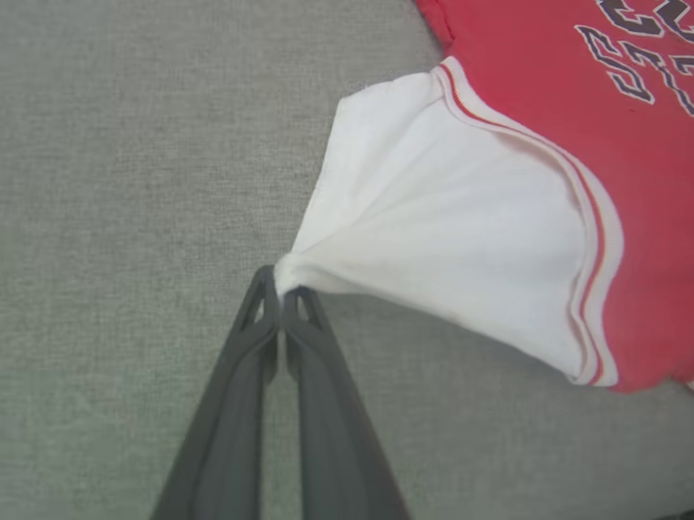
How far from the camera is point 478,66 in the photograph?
0.20m

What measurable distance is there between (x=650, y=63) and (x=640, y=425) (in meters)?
0.22

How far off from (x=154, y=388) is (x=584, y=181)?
209 millimetres

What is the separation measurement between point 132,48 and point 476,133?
0.19 m

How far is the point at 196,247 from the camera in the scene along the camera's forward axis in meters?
0.14

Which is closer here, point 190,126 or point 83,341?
point 83,341

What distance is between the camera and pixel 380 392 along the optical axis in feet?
0.46

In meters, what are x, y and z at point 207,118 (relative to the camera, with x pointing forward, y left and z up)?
(0.161, 0.067, 0.069)

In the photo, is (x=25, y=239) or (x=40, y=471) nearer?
(x=40, y=471)

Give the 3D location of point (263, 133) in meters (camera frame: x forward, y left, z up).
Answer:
(0.163, 0.040, 0.061)

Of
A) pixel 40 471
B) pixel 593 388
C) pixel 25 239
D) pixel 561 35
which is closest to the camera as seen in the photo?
pixel 40 471

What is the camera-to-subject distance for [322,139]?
167 millimetres

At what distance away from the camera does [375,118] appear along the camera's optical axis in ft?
0.57

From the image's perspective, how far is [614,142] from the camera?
195 millimetres

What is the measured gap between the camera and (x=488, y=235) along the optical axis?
156mm

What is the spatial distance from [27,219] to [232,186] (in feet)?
0.29

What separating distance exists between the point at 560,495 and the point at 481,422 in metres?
0.04

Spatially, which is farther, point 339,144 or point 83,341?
point 339,144

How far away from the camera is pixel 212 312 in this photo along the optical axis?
0.439 ft

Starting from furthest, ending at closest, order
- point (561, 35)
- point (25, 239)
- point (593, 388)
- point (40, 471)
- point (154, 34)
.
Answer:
point (561, 35) > point (154, 34) > point (593, 388) > point (25, 239) > point (40, 471)

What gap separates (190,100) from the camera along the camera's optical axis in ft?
0.54

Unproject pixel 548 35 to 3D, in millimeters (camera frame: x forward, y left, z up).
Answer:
(223, -124, 139)

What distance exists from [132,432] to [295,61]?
0.619 feet
